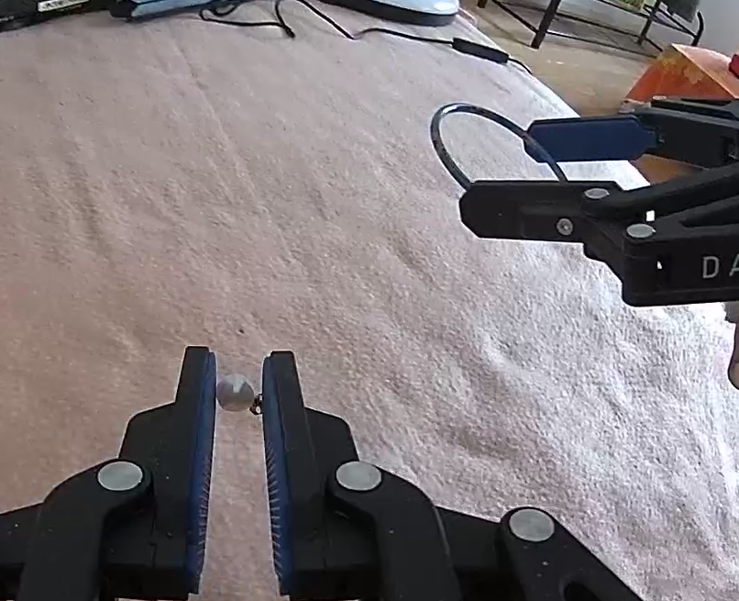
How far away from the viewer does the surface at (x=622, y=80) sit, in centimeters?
Estimated at 195.8 cm.

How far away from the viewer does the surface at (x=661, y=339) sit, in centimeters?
Estimated at 35.5 cm.

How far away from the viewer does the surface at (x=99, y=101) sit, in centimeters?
Estimated at 30.8 cm.

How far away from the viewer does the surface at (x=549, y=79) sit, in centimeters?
Estimated at 163.0 cm.

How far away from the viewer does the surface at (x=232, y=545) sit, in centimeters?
Estimated at 18.2 cm.

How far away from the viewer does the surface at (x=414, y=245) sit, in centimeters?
Estimated at 31.9 cm.

